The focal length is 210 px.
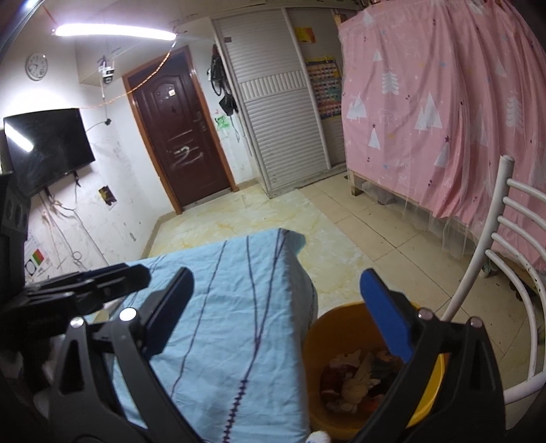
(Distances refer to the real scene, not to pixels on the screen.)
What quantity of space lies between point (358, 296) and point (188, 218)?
2113 millimetres

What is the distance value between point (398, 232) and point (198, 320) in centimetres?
137.7

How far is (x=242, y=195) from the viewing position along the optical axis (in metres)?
2.493

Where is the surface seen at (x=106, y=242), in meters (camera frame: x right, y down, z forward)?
(-1.386, 0.227, 1.281)

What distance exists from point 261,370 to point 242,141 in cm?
244.9

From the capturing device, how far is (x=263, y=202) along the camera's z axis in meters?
2.181

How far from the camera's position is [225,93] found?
67.23 inches

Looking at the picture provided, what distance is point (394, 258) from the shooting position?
3.580 feet

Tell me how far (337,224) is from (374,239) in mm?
338

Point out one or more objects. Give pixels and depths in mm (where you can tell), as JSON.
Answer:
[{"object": "bin", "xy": [317, 341], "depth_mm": 304}, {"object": "white chair", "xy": [482, 245]}]

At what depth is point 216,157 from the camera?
2.498 meters

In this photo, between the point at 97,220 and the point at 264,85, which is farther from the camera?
the point at 264,85

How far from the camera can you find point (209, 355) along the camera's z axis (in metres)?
0.181

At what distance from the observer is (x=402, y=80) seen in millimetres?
880

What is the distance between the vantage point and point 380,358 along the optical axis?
334mm

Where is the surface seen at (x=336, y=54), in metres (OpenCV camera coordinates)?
(0.652, -1.749, 1.729)

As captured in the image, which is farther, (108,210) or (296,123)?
(296,123)

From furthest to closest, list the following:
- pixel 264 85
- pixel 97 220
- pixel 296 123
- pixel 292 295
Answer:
pixel 296 123, pixel 264 85, pixel 97 220, pixel 292 295
